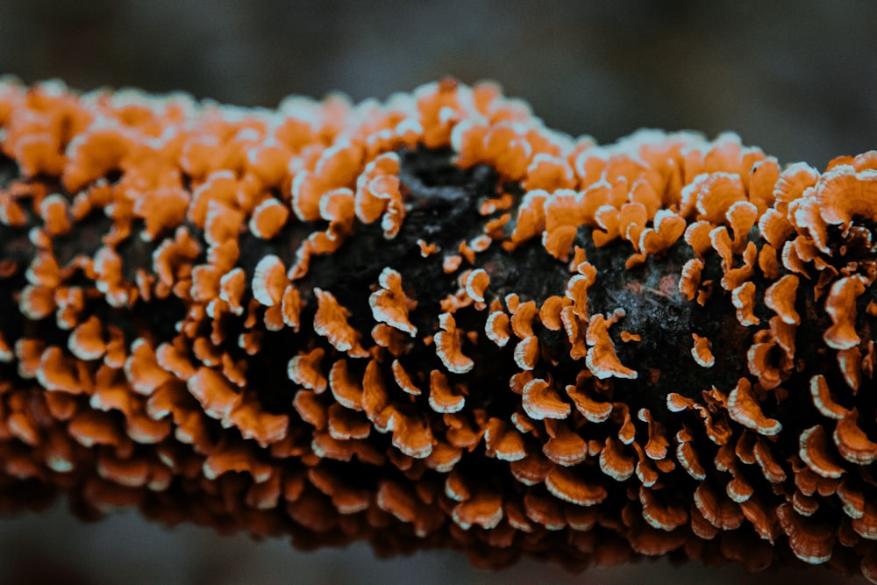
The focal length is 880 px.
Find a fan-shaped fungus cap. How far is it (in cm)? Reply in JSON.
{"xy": [843, 312], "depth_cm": 18.1}
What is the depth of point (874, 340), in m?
0.184
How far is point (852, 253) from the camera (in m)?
0.187
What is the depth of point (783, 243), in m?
0.194
